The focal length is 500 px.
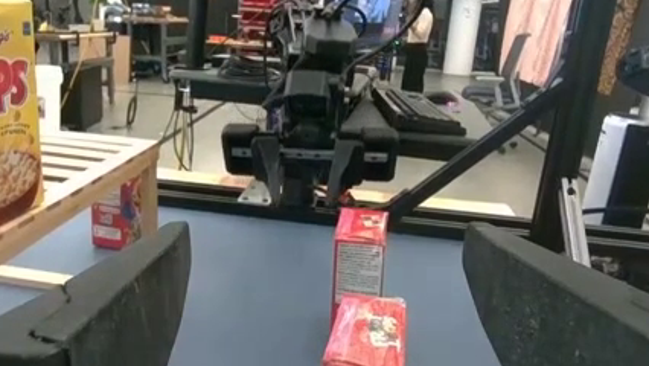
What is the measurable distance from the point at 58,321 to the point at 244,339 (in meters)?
0.43

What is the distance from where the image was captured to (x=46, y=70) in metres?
3.38

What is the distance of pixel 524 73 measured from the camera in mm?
4896

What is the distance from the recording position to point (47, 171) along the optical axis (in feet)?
1.17

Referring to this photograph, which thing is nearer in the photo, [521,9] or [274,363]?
[274,363]

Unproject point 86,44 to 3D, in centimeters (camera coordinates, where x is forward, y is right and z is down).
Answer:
(445.3, -227.5, -131.1)

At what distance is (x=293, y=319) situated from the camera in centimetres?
50.8

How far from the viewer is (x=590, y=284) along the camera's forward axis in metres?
0.08

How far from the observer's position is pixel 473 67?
4.92 meters

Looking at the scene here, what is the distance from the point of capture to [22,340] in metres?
0.06

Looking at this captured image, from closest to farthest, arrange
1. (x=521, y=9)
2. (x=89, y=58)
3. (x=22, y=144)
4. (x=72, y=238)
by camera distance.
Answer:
(x=22, y=144)
(x=72, y=238)
(x=89, y=58)
(x=521, y=9)

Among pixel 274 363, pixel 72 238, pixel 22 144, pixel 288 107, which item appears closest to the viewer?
pixel 22 144

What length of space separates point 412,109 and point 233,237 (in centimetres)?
69.2

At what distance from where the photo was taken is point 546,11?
4767mm

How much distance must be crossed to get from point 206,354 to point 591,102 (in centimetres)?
57.1

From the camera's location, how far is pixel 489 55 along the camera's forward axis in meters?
5.02

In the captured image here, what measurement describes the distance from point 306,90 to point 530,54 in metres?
4.95

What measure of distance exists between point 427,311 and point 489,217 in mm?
294

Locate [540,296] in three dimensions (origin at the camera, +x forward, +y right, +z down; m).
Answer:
(0.084, 0.035, 0.018)

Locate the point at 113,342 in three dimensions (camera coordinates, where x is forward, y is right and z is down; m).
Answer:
(0.069, -0.030, 0.023)

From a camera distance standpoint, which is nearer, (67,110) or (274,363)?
(274,363)

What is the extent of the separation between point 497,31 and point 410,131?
4.38 meters
